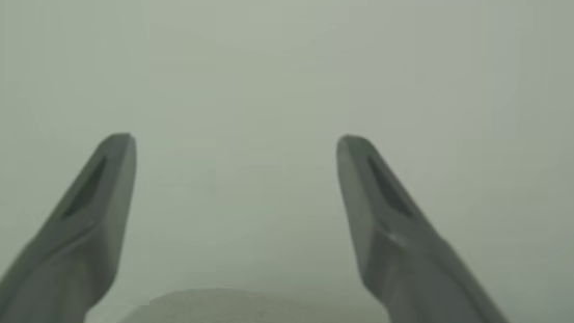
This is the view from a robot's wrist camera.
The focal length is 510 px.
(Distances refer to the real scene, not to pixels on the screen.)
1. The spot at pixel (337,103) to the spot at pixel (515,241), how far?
Approx. 22.2 centimetres
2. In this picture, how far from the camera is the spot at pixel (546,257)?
Approx. 53.7 centimetres
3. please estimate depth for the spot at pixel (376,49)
Approx. 50.2 centimetres
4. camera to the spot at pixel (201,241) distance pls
Approx. 61.6 centimetres
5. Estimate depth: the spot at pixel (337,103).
Approx. 52.6 centimetres
